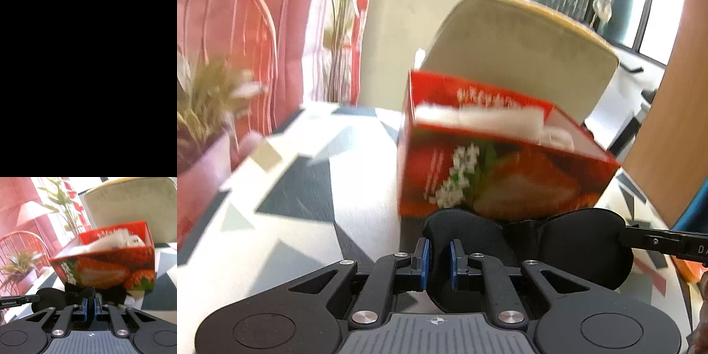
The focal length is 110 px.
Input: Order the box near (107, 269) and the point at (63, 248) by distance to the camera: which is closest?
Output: The box near (107, 269) is nearer the lens.
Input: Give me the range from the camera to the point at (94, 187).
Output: Around 149 centimetres.
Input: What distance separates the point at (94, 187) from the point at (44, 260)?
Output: It's about 159 centimetres.
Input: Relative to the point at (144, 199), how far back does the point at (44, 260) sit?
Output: About 32 centimetres.
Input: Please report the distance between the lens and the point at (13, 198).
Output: It's 43 centimetres away.
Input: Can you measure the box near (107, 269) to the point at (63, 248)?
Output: Close to 22 centimetres.
